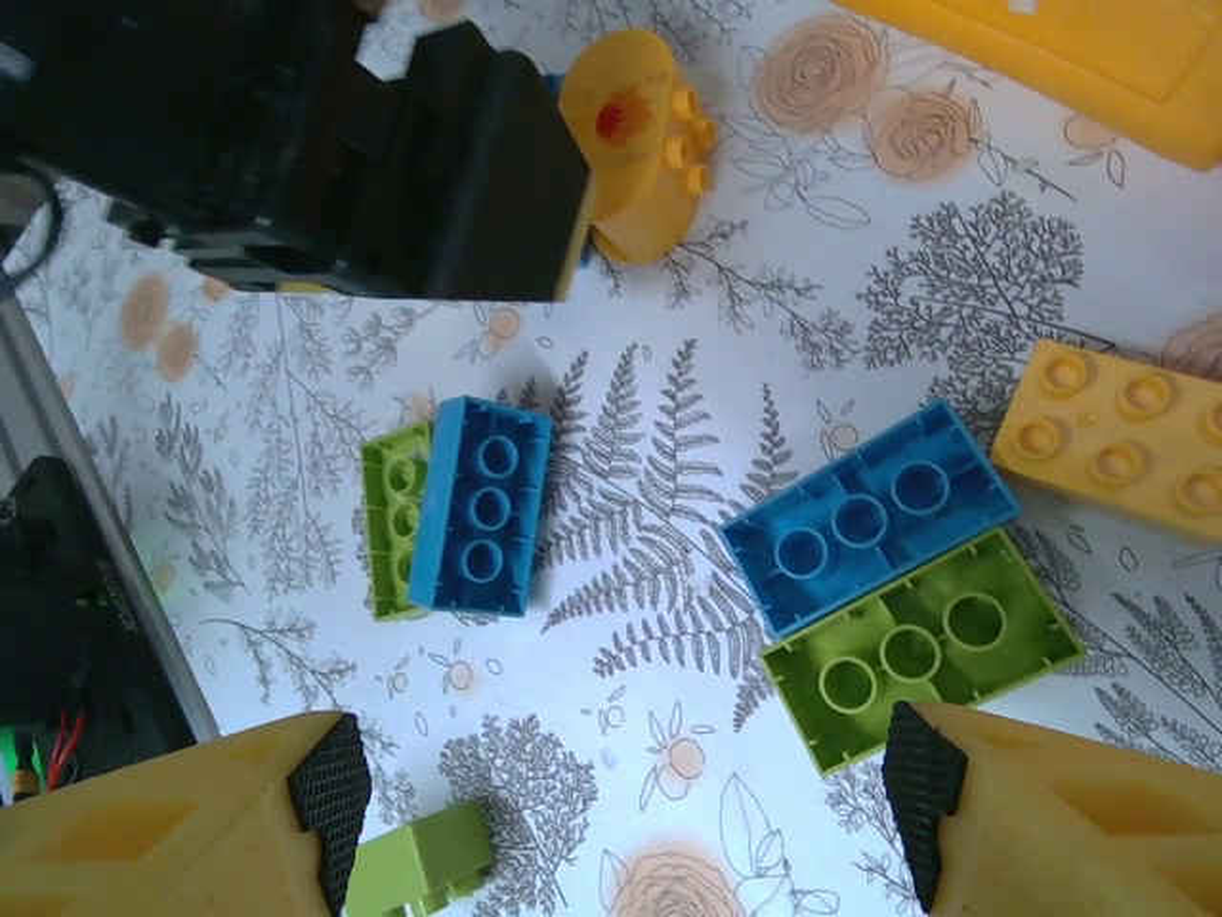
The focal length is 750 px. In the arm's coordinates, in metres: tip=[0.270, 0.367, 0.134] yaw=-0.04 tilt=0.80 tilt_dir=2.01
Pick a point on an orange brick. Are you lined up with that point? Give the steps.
Orange brick: pixel (1119, 440)
Where the gripper would land if it went straight down: (797, 697)
Gap right in the image ≈ 0.075 m
Gap up in the image ≈ 0.053 m
Image right, in the arm's axes = (cos(yaw), sin(yaw)) = (cos(-0.04), sin(-0.04)) = (0.999, -0.040)
Image up, in the arm's axes = (-sin(yaw), cos(yaw)) = (0.040, 0.999)
Move = gap right * image right + gap up * image up = 0.075 * (0.999, -0.040) + 0.053 * (0.040, 0.999) = (0.077, 0.050) m
Target = tip + move = (0.270, 0.367) + (0.077, 0.050) = (0.347, 0.417) m
Distance to move = sqrt(0.077^2 + 0.050^2) = 0.092 m
Lined up (within 0.02 m)? 0.092 >= 0.02, so no
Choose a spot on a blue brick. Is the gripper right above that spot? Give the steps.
Blue brick: pixel (867, 516)
Where the gripper would land if it went straight down: (797, 697)
Gap right in the image ≈ 0.020 m
Gap up in the image ≈ 0.042 m
Image right, in the arm's axes = (cos(yaw), sin(yaw)) = (cos(-0.04), sin(-0.04)) = (0.999, -0.040)
Image up, in the arm's axes = (-sin(yaw), cos(yaw)) = (0.040, 0.999)
Move = gap right * image right + gap up * image up = 0.020 * (0.999, -0.040) + 0.042 * (0.040, 0.999) = (0.022, 0.041) m
Target = tip + move = (0.270, 0.367) + (0.022, 0.041) = (0.292, 0.408) m
Distance to move = sqrt(0.022^2 + 0.041^2) = 0.047 m
Lined up (within 0.02 m)? 0.047 >= 0.02, so no
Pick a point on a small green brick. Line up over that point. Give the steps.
Small green brick: pixel (421, 860)
Where the gripper would land if it went straight down: (797, 697)
Gap right in the image ≈ -0.105 m
Gap up in the image ≈ -0.044 m
Image right, in the arm's axes = (cos(yaw), sin(yaw)) = (cos(-0.04), sin(-0.04)) = (0.999, -0.040)
Image up, in the arm's axes = (-sin(yaw), cos(yaw)) = (0.040, 0.999)
Move = gap right * image right + gap up * image up = -0.105 * (0.999, -0.040) + (-0.044) * (0.040, 0.999) = (-0.107, -0.040) m
Target = tip + move = (0.270, 0.367) + (-0.107, -0.040) = (0.163, 0.327) m
Distance to move = sqrt((-0.107)^2 + (-0.040)^2) = 0.114 m
Already lined up (within 0.02 m)? 0.114 >= 0.02, so no
